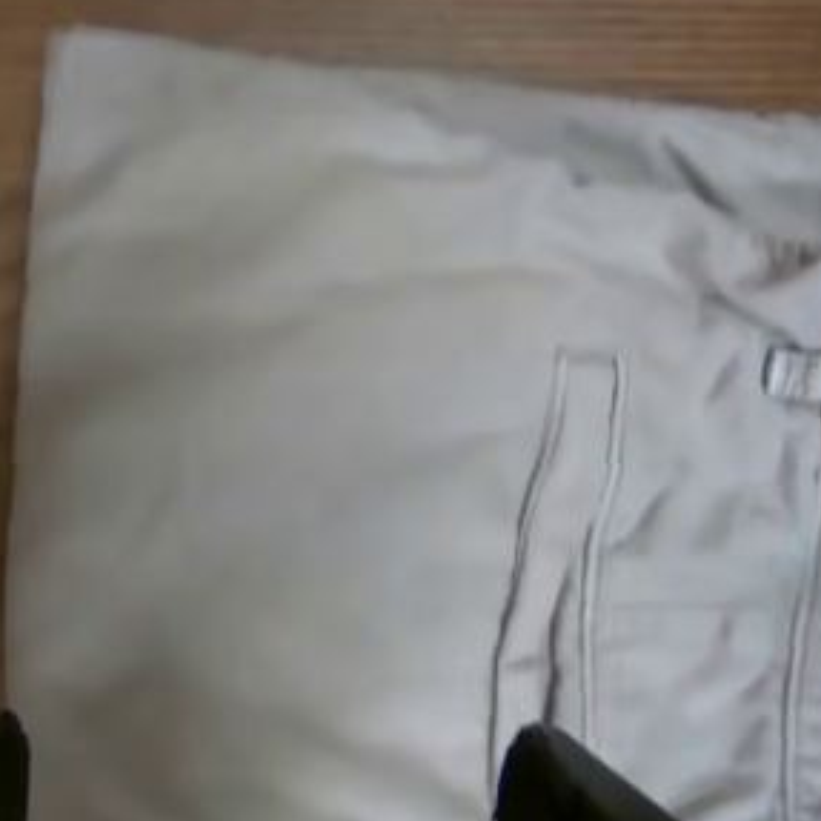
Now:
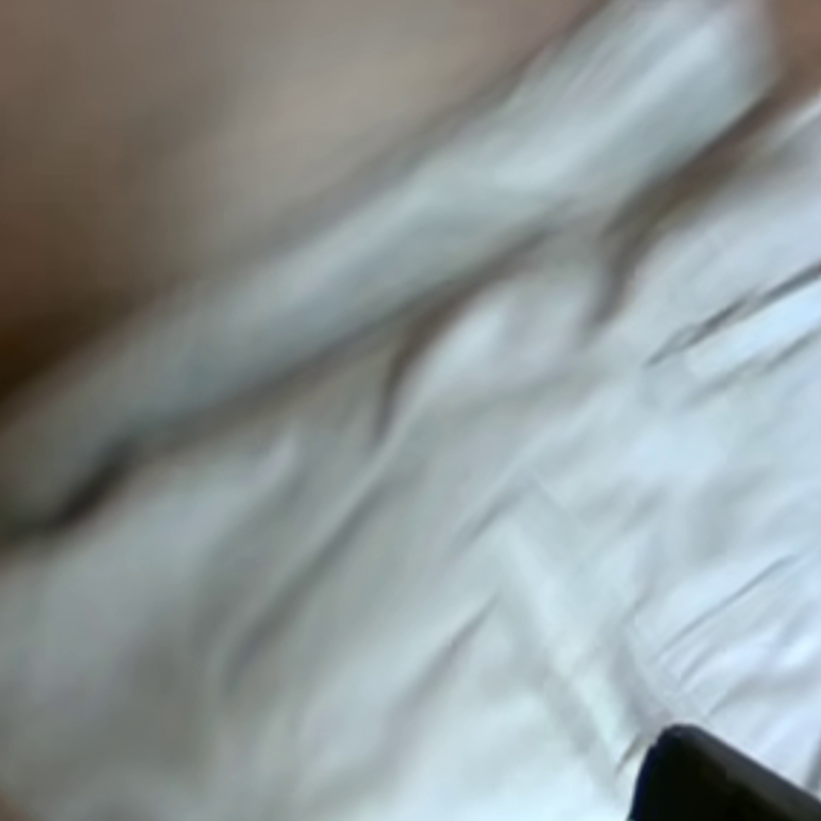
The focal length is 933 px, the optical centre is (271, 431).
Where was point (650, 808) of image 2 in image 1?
on the gripper
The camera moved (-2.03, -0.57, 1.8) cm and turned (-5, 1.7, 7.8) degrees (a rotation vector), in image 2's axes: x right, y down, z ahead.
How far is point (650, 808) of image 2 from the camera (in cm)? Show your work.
Match in image 1: it moves with the camera, so can't triangulate
Estimated depth ≈ 9.4 cm
